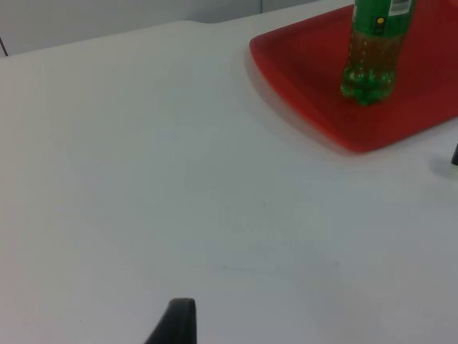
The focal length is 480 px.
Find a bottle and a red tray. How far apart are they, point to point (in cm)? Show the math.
Bottle: pixel (381, 21), depth ≈ 49.5 cm
Red tray: pixel (299, 57), depth ≈ 65.4 cm
Offset across the image ≈ 5.5 cm
Depth offset = 65.4 - 49.5 = 15.9 cm
Straight-line distance = sqrt(offset across the image^2 + depth offset^2) = sqrt(5.5^2 + 15.9^2) = 16.8 cm
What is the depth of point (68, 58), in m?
0.692
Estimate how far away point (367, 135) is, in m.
0.549
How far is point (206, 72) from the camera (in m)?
0.654
